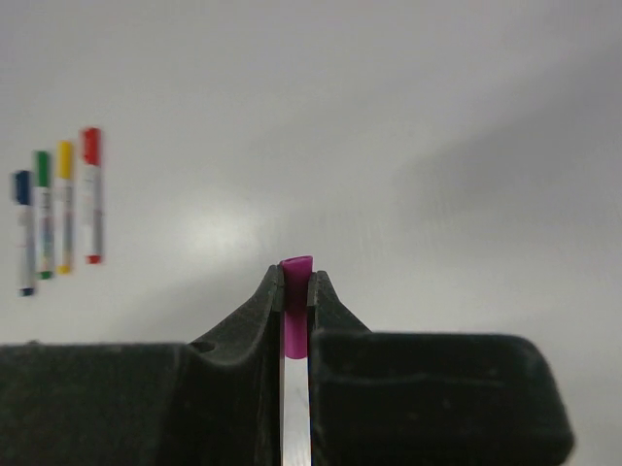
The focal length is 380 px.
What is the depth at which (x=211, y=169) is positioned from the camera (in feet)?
1.114

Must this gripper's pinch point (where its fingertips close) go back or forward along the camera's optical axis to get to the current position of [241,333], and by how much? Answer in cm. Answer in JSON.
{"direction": "back", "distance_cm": 6.7}

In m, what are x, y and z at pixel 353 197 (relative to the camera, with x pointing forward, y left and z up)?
(0.290, -0.026, 0.025)

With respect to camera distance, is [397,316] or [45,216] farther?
[45,216]

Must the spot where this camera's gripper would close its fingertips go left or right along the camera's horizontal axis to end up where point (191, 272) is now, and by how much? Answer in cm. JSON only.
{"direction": "left", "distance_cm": 10.7}

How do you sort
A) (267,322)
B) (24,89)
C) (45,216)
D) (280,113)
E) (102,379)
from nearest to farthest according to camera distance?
(102,379) → (267,322) → (280,113) → (45,216) → (24,89)

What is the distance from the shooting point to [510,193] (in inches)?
9.93

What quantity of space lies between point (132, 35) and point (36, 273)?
10.68 inches

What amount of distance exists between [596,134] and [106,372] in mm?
293

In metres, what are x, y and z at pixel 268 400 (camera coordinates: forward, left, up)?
(0.052, 0.007, -0.023)

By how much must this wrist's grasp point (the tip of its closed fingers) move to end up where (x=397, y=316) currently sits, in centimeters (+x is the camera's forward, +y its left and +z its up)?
(11.7, -5.9, -4.3)

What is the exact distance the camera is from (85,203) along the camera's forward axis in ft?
1.275

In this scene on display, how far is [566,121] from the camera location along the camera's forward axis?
0.247 metres

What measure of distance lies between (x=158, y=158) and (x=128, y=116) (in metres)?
0.066

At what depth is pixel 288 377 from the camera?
0.209ft

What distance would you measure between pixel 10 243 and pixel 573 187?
539 millimetres

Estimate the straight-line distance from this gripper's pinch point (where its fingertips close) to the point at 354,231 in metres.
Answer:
0.140

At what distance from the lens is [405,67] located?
29.0 centimetres

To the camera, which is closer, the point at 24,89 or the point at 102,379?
the point at 102,379

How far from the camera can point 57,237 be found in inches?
15.60

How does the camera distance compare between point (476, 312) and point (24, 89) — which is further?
point (24, 89)

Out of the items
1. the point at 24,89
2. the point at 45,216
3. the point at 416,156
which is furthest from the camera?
the point at 24,89

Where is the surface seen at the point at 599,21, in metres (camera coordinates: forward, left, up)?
(0.248, -0.184, 0.137)

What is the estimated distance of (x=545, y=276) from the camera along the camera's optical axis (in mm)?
239

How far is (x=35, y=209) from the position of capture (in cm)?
41.4

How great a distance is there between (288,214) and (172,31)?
0.768 feet

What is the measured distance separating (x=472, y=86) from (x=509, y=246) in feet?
0.379
